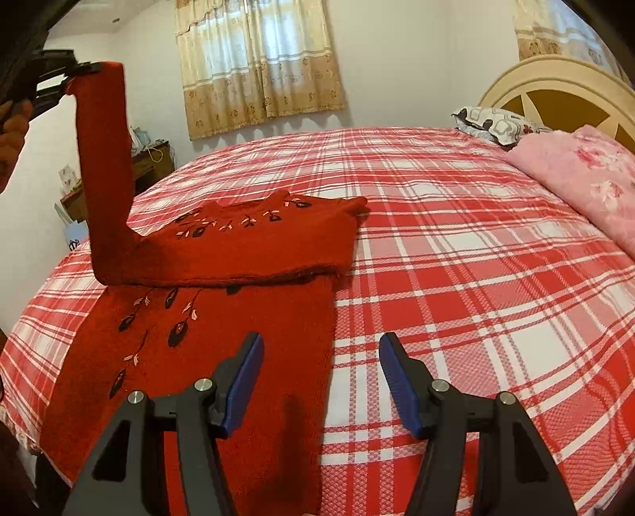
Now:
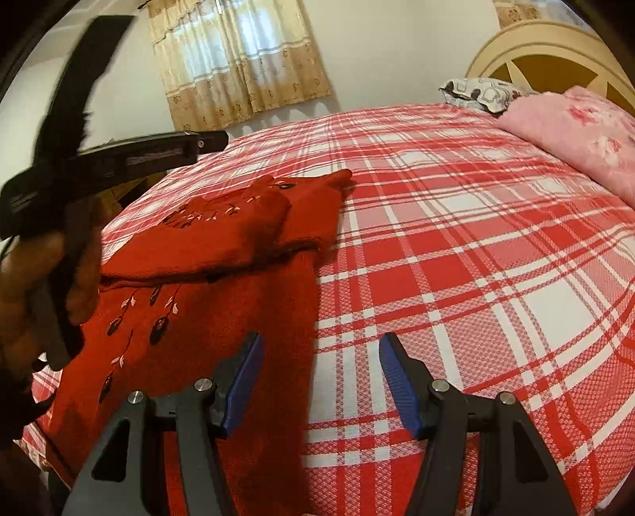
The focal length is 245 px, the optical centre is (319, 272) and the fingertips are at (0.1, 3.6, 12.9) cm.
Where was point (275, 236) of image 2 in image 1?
[294, 256]
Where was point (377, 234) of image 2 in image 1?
[388, 265]
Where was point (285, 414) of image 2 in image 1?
[304, 419]
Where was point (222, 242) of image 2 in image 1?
[239, 253]
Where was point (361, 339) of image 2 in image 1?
[372, 358]
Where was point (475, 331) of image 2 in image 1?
[468, 359]
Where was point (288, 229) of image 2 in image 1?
[306, 251]
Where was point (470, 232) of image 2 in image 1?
[470, 271]
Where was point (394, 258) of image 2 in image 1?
[403, 290]
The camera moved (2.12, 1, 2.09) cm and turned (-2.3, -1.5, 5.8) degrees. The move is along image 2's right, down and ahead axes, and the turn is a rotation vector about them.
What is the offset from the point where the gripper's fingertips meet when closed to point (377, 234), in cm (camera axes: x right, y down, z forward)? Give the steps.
Match in image 1: (388, 265)
Lens distortion: small
Without the rotation = (388, 265) rotated by (2.3, 1.5, -5.8) degrees = (394, 248)
Parallax in x = 394 - 377 = 17 px
Pixels from centre = 394 - 319 = 75 px
Depth = (focal length × move right - pixels from centre × move ahead) / parallax = (245 × 2.12 - 75 × 2.09) / 17 = (519.4 - 156.75) / 17 = 362.65 / 17 = 21.3 cm
Right of the camera ≈ 5.2 cm
Down from the camera ≈ -3.5 cm
From the fingertips = (right, down, depth) - fingertips = (5.2, -3.5, 21.3) - (0.1, 3.6, 12.9) = (5.1, -7.1, 8.4) cm
Would the fingertips close on that exact spot? no
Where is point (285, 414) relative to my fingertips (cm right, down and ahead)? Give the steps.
Match in image 1: (304, 419)
Lens distortion: too large to triangulate
Depth ≈ 11.2 cm
Right of the camera ≈ -1.8 cm
Down from the camera ≈ 7.4 cm
From the fingertips = (right, down, depth) - fingertips = (-1.8, 7.4, 11.2) - (0.1, 3.6, 12.9) = (-1.9, 3.8, -1.7) cm
Would the fingertips close on that exact spot? no
